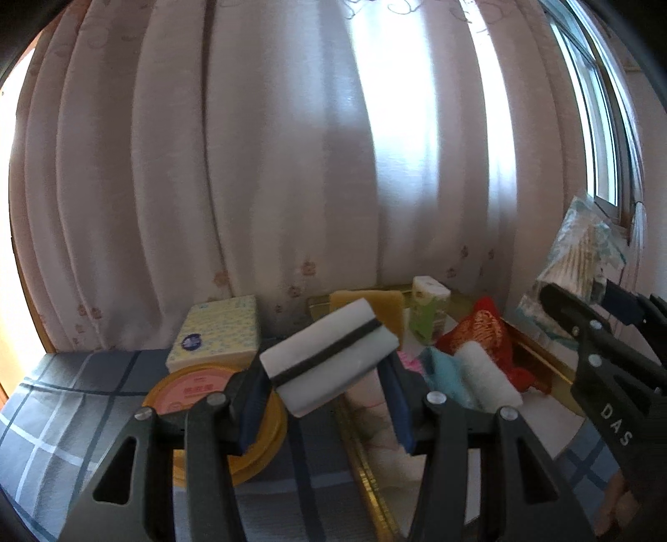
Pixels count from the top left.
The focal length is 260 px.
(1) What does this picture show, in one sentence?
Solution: A black gripper holds up a white block with a dark stripe over a cloth-covered surface with a tray of small items, in front of a pale curtain.
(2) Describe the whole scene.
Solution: A black gripper holds a white block with a dark stripe above a surface covered in a blue-grey checked cloth. On the cloth are a patterned box, a round yellow container and a gold-rimmed tray holding a red item, a rolled white item and other small things. Behind them hangs a pale curtain with light coming through it, and part of a window shows on the right.
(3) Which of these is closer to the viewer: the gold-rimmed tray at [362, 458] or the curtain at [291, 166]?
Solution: the gold-rimmed tray
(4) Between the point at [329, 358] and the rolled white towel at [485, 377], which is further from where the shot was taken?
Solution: the rolled white towel
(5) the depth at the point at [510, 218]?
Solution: 337 mm
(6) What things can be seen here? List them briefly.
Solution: A gripper holding a white block with a dark stripe, a patterned box, a round yellow container, a gold-rimmed tray of small items, a clear bag of thin sticks, a checked cloth, a curtain and a window.
